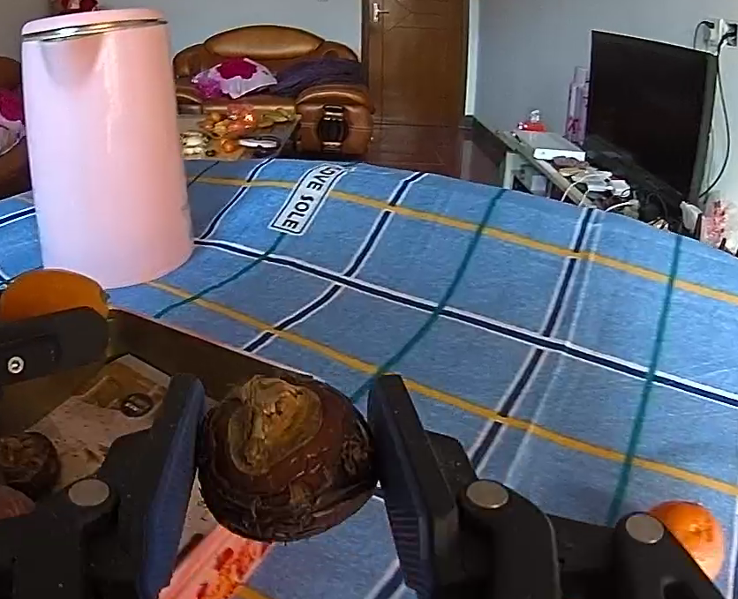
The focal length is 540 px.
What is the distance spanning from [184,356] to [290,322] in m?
0.098

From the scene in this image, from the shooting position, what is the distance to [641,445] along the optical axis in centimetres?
27.3

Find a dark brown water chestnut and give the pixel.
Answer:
(287, 472)

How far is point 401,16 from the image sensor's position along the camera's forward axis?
392.1cm

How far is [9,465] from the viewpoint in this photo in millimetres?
200

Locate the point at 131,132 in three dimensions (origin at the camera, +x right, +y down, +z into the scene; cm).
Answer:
(-17.2, -12.1, 35.6)

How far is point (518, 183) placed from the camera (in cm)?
233.2

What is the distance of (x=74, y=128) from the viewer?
0.333m

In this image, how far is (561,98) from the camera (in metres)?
2.598

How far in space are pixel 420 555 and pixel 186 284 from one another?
368 millimetres

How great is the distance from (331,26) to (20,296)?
4274mm

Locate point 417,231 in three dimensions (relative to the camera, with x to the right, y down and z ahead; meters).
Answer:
(0.039, -0.053, 0.424)

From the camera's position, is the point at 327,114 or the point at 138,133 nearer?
the point at 138,133

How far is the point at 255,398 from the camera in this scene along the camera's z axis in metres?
0.104

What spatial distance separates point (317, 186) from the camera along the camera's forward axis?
473 millimetres

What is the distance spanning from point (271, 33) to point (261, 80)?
58.9 cm

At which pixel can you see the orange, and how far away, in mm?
(50, 297), 158 mm

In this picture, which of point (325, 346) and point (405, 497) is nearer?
point (405, 497)

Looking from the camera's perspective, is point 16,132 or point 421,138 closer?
point 16,132
